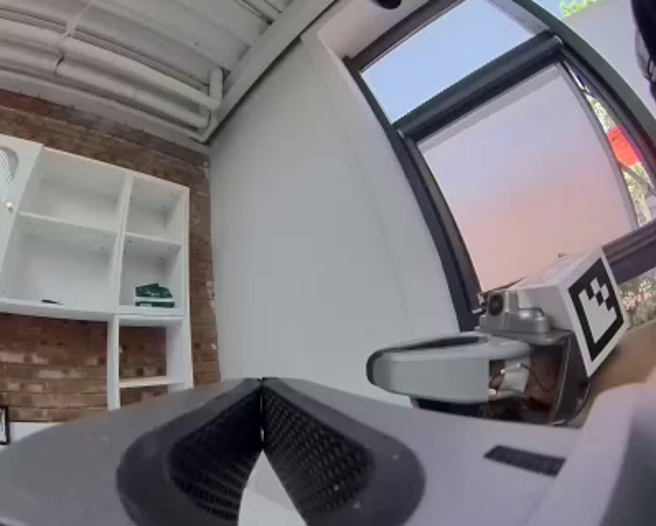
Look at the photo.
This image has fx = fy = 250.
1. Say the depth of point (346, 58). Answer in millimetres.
In this image, the depth of point (346, 58) is roughly 1302 millimetres.
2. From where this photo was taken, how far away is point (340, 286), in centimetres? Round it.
The range from the camera to point (340, 286) is 90 centimetres.
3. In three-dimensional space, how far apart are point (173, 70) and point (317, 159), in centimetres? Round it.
The segment joining point (173, 70) and point (317, 159) has a length of 132 centimetres.
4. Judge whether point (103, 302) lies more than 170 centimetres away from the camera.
No
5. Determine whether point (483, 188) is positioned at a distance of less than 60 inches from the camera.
Yes
